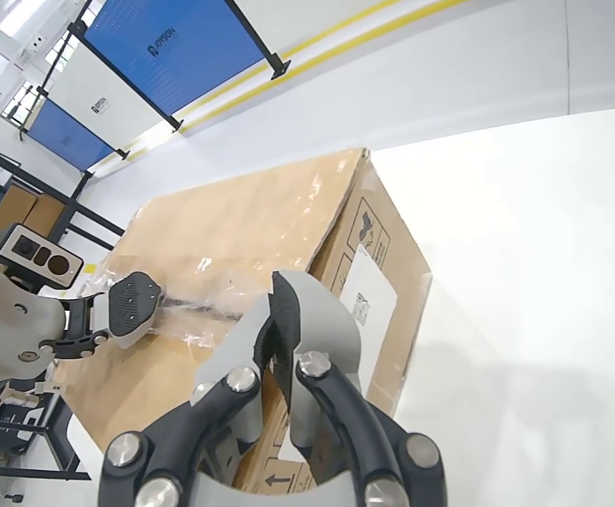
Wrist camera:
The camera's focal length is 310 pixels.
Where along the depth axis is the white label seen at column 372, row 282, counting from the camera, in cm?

22.1 cm

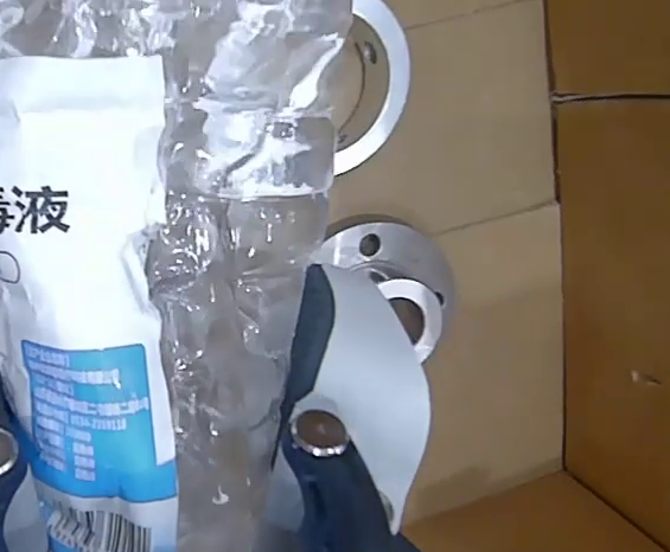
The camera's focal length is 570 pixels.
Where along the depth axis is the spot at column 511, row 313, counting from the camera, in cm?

22.6 cm

